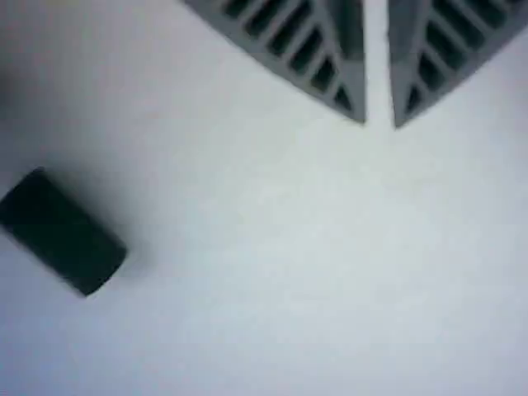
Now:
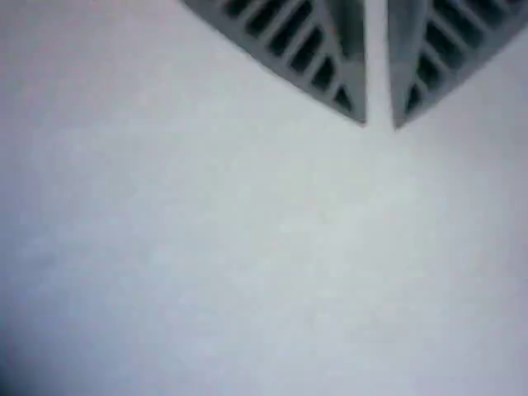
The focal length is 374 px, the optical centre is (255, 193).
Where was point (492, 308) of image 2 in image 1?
[434, 356]
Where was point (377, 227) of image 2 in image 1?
[337, 284]
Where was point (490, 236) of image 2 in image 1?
[430, 293]
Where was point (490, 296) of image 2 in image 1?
[432, 345]
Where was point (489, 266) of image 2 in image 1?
[430, 319]
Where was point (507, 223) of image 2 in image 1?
[444, 282]
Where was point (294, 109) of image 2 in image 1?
[269, 184]
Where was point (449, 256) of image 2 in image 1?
[397, 309]
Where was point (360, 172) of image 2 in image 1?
[323, 237]
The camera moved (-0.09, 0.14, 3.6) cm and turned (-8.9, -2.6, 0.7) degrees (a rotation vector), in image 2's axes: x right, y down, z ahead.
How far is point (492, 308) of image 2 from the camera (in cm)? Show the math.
Match in image 1: (434, 356)
Lens distortion: small
Without the rotation = (434, 356) rotated by (8.9, 2.6, -0.7) degrees = (447, 291)
Disparity in x = 447 - 492 = -45 px
Pixels from centre = 447 - 255 = 192 px
Depth = (focal length * move right - pixels from centre * move ahead) / disparity = (374 * (-0.09) - 192 * 3.6) / (-45) = (-33.66 - 691.2) / (-45) = -724.86 / (-45) = 16.1 cm
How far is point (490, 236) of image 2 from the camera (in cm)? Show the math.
Match in image 1: (430, 293)
Lens distortion: small
Without the rotation = (430, 293) rotated by (8.9, 2.6, -0.7) degrees = (447, 232)
Disparity in x = 447 - 490 = -43 px
Pixels from centre = 447 - 255 = 192 px
Depth = (focal length * move right - pixels from centre * move ahead) / disparity = (374 * (-0.09) - 192 * 3.6) / (-43) = (-33.66 - 691.2) / (-43) = -724.86 / (-43) = 16.9 cm
